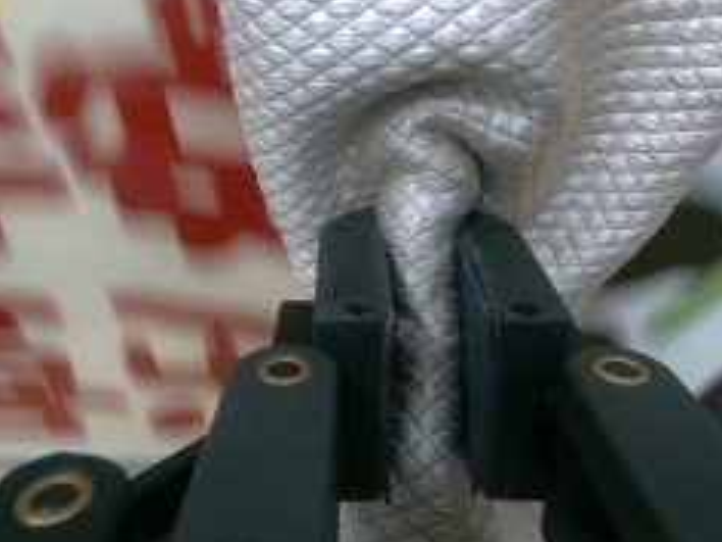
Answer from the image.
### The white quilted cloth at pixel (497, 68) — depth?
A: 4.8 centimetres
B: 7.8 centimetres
B

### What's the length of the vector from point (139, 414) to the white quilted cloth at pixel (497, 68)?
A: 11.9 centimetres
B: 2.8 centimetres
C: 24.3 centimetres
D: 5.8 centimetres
A

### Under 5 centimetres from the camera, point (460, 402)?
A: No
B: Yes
A

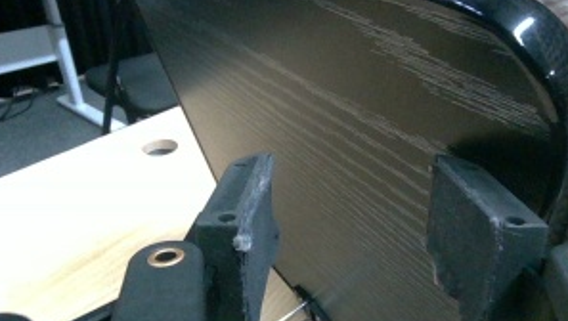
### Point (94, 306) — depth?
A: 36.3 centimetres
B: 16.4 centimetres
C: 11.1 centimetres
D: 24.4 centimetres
A

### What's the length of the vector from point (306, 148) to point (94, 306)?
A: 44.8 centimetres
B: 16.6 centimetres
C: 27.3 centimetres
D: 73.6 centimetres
C

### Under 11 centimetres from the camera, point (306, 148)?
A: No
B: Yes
A

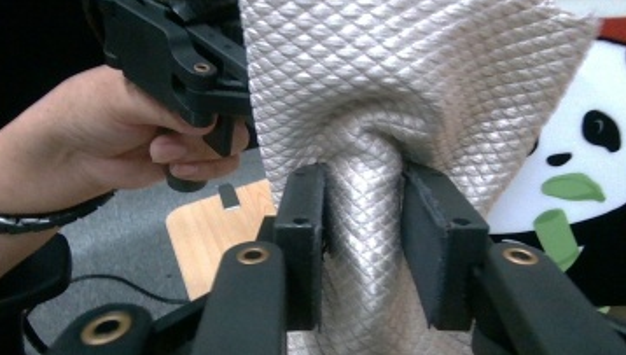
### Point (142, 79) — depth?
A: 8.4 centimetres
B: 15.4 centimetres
B

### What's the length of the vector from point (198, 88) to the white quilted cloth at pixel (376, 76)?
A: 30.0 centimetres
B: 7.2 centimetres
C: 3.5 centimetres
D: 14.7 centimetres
B

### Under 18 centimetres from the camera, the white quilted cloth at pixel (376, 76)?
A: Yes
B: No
A

